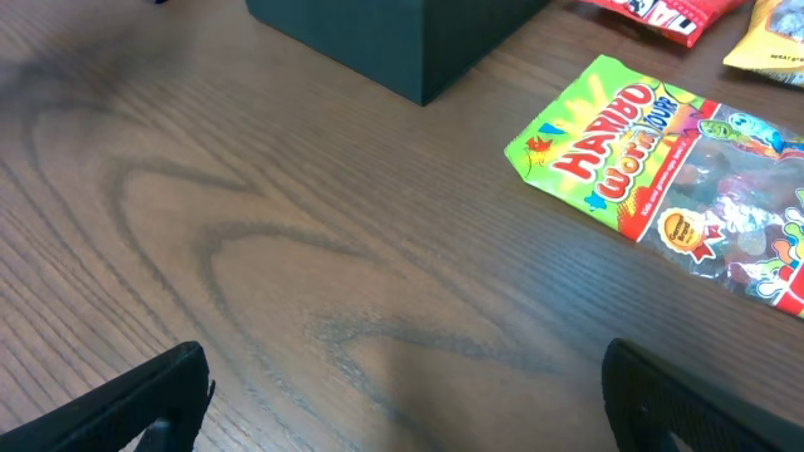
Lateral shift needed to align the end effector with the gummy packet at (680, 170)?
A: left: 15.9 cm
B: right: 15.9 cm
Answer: B
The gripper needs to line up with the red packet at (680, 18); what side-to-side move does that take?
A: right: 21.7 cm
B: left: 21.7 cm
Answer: A
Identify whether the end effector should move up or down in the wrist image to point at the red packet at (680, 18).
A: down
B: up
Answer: B
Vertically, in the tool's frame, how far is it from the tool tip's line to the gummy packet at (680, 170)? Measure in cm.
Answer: Up: 0.4 cm.
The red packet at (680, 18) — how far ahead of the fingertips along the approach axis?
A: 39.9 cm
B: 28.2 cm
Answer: B
